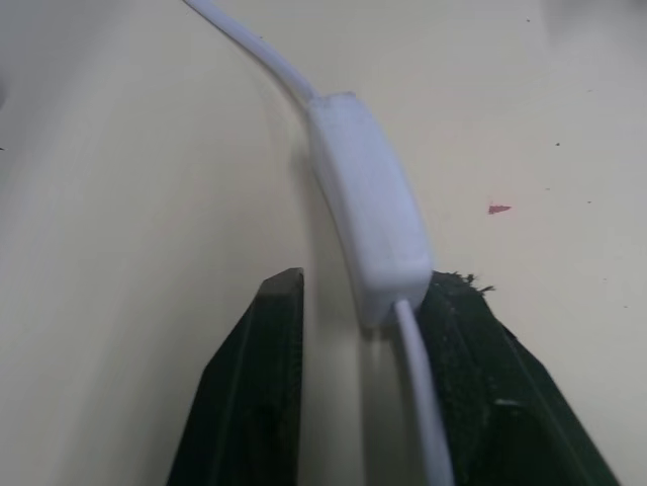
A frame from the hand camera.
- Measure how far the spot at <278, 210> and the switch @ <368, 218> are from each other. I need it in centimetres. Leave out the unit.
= 3.9
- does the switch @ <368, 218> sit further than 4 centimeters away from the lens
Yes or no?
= yes
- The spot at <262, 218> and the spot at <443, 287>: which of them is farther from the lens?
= spot at <262, 218>
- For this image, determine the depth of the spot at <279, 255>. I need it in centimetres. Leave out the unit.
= 10.7
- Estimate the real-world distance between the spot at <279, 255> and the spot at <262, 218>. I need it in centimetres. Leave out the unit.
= 1.4
